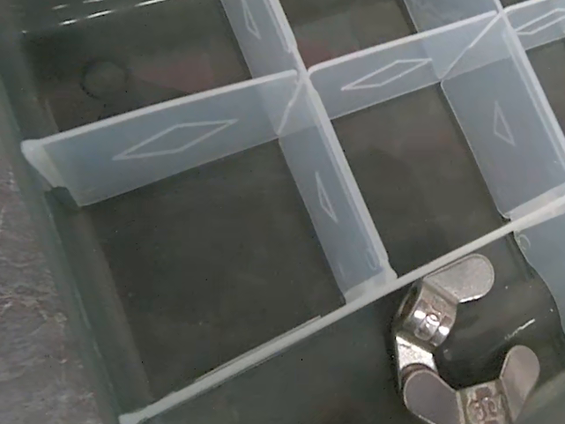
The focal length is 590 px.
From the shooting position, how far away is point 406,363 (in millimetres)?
200

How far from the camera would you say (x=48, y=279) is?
20.8cm

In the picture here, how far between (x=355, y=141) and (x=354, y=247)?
63mm

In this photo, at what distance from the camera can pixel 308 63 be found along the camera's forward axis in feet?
0.77

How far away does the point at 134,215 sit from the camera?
0.699ft

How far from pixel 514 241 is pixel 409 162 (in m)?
0.05

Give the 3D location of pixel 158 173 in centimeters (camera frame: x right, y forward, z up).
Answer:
(-3.8, 20.8, 1.2)

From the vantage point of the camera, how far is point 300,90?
17.5cm

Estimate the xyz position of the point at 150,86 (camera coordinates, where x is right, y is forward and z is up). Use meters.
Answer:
(-0.044, 0.224, 0.042)

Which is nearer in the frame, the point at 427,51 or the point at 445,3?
the point at 427,51

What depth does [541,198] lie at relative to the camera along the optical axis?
0.20 m

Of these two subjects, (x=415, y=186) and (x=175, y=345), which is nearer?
(x=175, y=345)

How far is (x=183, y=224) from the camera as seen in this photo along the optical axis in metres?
0.21

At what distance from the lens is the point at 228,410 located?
0.20 meters

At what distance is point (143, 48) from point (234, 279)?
8.5 cm

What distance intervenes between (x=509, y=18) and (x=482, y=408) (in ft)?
0.41

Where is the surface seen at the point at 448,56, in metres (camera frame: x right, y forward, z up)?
(0.061, 0.206, 0.053)

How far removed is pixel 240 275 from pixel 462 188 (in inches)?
3.62

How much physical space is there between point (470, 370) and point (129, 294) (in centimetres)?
12.0

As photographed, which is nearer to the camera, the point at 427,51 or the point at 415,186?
the point at 427,51

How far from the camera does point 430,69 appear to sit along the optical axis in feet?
0.70
